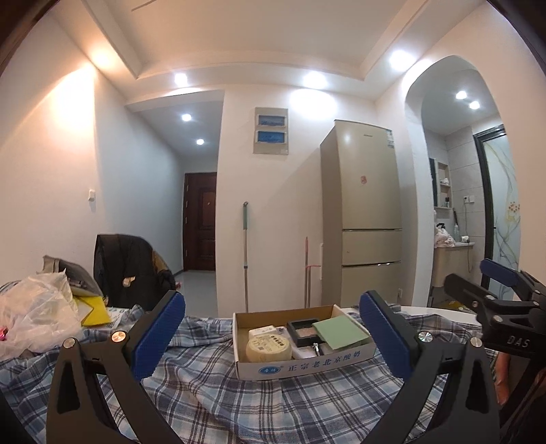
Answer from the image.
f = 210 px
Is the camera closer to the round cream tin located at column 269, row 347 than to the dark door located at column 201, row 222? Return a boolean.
true
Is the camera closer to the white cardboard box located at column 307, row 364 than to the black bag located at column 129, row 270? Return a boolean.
true
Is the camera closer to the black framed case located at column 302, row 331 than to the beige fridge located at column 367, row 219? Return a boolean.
true
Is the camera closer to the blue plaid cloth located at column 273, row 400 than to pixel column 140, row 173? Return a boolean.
true
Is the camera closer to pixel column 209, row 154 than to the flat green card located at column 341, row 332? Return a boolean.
false
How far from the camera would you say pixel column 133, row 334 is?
0.068 metres
